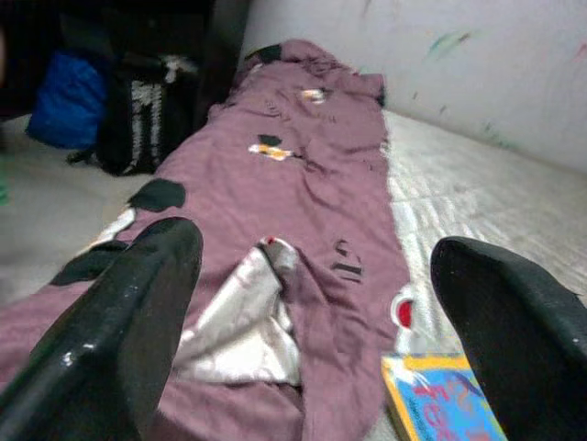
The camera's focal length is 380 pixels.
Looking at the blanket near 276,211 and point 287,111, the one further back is point 287,111.
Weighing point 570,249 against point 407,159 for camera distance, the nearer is point 570,249.
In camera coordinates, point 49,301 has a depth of 341 mm.
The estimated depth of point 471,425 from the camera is 378 mm.
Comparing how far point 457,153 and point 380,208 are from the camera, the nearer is point 380,208.
